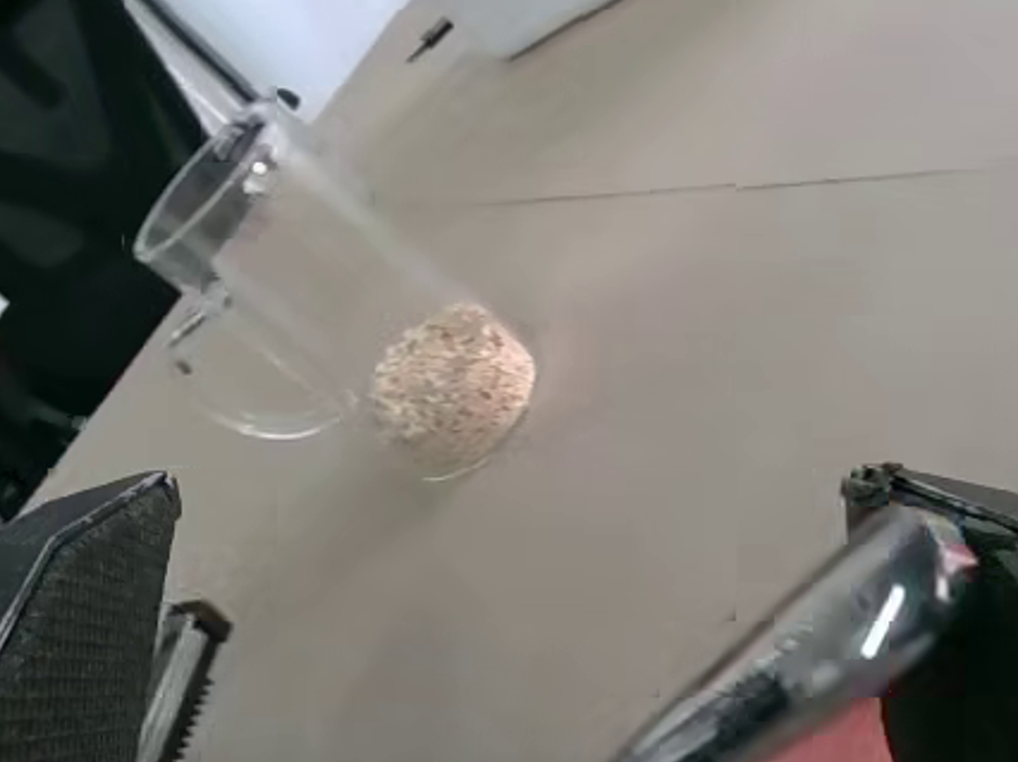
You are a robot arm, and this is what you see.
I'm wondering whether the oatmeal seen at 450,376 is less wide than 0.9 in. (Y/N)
N.
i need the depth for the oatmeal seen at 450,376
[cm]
29.8 cm.
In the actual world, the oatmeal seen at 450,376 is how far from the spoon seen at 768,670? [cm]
22.4 cm.
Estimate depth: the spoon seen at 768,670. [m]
0.078 m.
